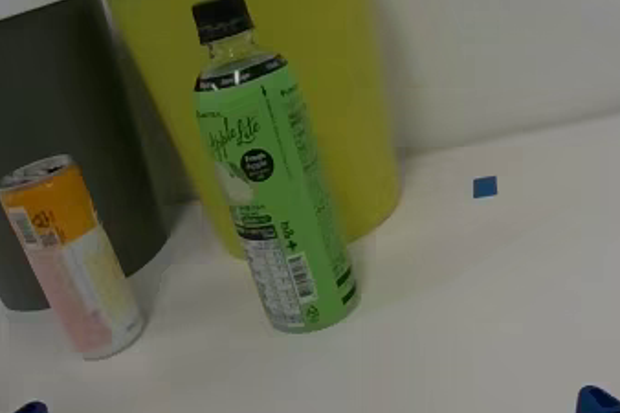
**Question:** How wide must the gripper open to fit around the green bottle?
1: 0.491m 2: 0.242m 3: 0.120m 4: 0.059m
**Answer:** 4

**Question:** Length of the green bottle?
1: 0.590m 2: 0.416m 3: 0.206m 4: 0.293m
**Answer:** 3

